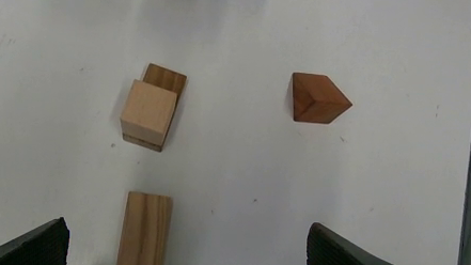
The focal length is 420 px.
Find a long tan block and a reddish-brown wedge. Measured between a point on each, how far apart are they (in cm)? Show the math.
Long tan block: at (144, 235), depth ≈ 28.4 cm
Reddish-brown wedge: at (318, 98), depth ≈ 29.3 cm
Difference across the image ≈ 15.3 cm
Depth difference = 29.3 - 28.4 = 0.9 cm
Distance = √(difference across the image² + depth difference²) = √(15.3² + 0.9²) = 15.3 cm
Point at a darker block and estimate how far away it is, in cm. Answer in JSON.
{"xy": [169, 79], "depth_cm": 30.8}
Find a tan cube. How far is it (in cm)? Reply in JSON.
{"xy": [150, 112], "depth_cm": 27.1}
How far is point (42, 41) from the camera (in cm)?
31.8
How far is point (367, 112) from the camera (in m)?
0.339
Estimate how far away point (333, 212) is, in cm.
31.8
